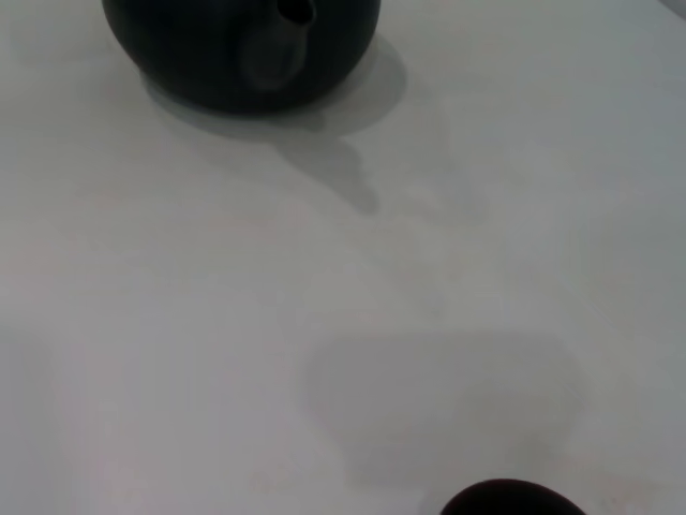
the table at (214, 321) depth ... 23.9 cm.
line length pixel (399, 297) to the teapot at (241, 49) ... 11.7 cm.
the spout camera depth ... 23.2 cm.
